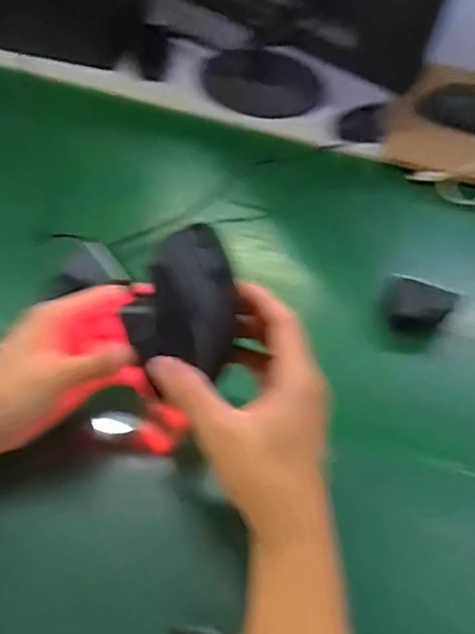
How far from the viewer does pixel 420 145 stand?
24.46 inches

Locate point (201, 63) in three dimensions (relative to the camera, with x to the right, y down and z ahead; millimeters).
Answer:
(-52, -363, 711)

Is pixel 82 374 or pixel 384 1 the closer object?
pixel 82 374

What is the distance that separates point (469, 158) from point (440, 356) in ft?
0.897

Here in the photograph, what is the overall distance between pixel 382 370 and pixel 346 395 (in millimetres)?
45

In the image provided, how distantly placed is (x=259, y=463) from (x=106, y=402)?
170 mm

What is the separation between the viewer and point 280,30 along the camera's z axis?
0.621 meters

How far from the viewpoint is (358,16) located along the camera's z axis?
23.35 inches

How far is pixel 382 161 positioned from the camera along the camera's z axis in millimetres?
617

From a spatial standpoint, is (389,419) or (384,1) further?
(384,1)

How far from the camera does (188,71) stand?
727 millimetres

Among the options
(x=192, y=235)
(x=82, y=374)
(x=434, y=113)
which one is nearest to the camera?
(x=192, y=235)

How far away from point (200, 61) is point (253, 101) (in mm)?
94

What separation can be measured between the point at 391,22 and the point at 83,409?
0.564m

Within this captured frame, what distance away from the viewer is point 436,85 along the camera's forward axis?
609 millimetres

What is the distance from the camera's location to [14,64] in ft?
2.297

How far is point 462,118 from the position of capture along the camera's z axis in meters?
0.656

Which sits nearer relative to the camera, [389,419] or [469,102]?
[389,419]

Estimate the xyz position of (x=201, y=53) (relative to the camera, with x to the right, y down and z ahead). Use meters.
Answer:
(-0.051, -0.373, 0.701)

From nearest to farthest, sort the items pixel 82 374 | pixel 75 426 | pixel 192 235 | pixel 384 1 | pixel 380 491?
pixel 192 235
pixel 82 374
pixel 75 426
pixel 380 491
pixel 384 1

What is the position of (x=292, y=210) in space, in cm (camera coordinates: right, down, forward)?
(7.3, -14.3, 66.5)

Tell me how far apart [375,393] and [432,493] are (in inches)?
4.34

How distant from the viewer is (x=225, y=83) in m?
0.711
